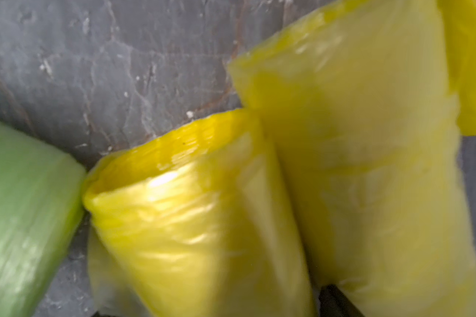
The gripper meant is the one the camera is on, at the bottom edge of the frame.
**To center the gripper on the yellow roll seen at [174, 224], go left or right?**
left

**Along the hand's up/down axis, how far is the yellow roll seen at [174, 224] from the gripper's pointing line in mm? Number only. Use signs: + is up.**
+48

